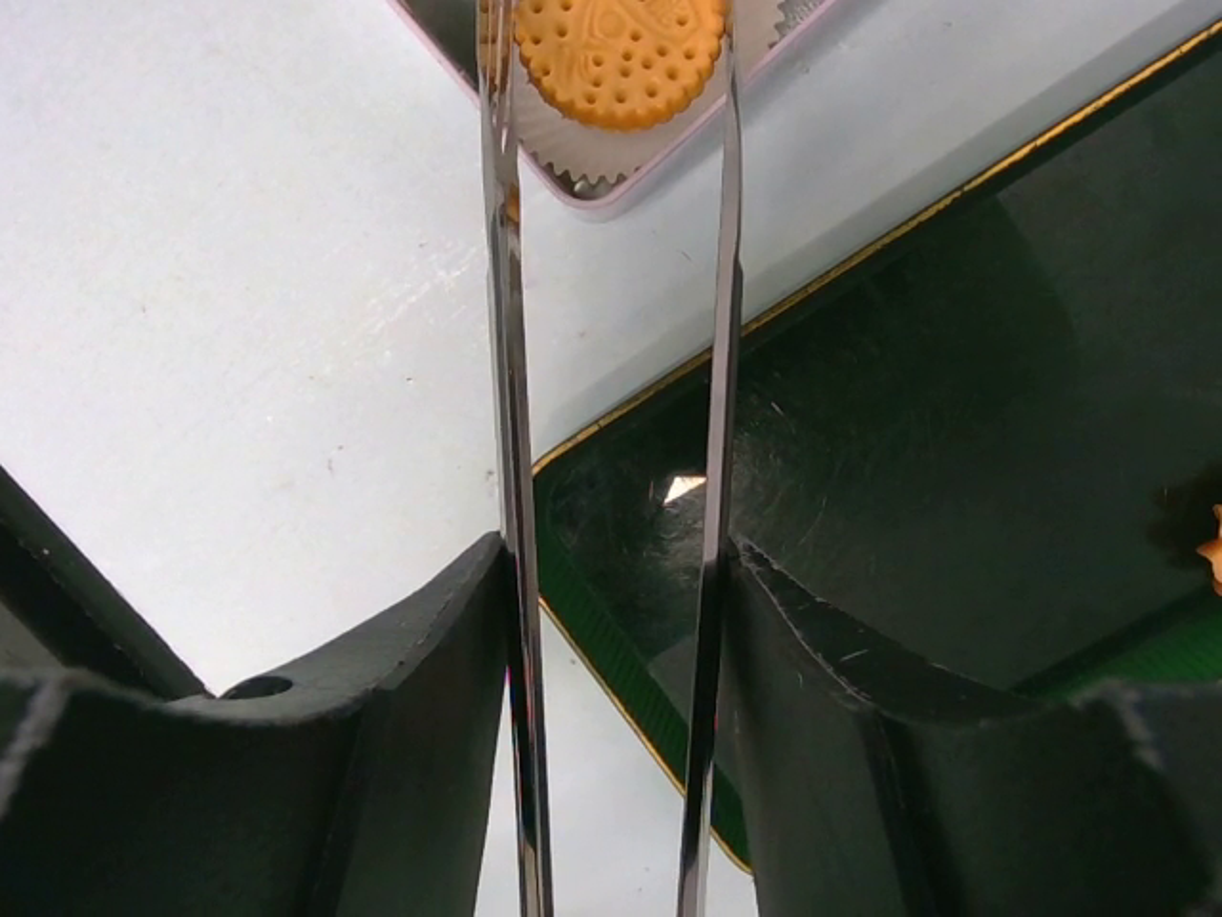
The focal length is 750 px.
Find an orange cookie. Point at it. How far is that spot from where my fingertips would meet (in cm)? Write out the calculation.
Where the fingertips would meet: at (613, 548), depth ≈ 14.9 cm
Orange cookie: at (617, 65), depth ≈ 17.1 cm
Ahead = object depth - fingertip depth = 17.1 - 14.9 = 2.2 cm
Right of the fingertips ≈ 0.1 cm
Down from the fingertips ≈ -10.9 cm
Total distance = sqrt(ahead^2 + right^2 + down^2) = sqrt(2.2^2 + 0.1^2 + (-10.9)^2) = 11.1 cm
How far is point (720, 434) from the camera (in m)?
0.240
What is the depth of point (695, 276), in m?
0.232
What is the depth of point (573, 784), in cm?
27.8
